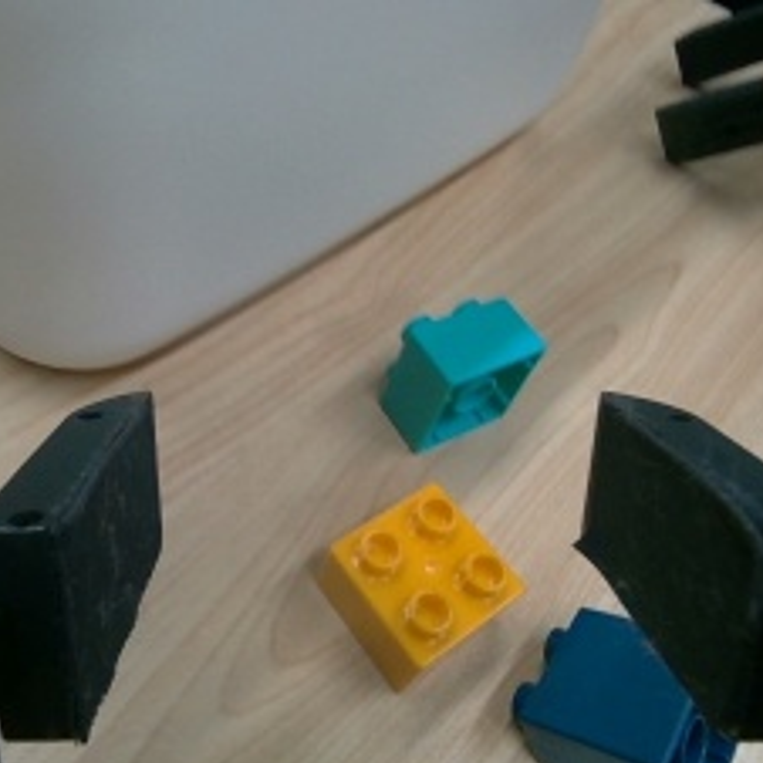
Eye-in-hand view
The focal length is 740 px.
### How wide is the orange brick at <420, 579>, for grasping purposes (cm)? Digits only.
3.5

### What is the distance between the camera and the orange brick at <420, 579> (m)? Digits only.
0.156

